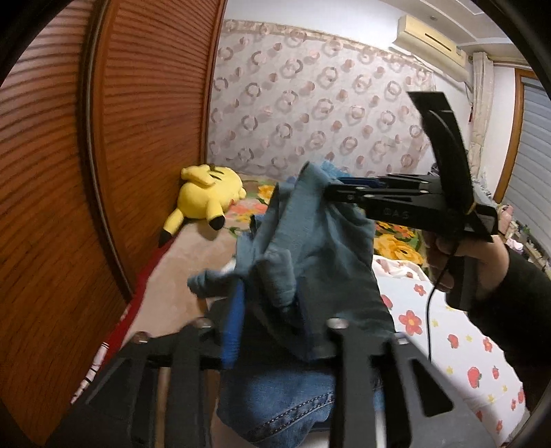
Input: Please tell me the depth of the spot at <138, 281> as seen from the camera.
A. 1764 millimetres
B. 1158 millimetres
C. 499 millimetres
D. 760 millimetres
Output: C.
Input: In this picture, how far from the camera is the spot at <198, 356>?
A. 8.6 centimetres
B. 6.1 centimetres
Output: B.
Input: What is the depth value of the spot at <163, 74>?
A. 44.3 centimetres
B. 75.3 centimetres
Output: A.
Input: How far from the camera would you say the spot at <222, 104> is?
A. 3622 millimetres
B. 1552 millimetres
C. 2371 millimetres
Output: B.
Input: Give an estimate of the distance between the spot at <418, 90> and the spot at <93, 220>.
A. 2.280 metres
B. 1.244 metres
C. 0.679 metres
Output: A.
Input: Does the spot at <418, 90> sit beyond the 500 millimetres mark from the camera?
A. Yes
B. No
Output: A.
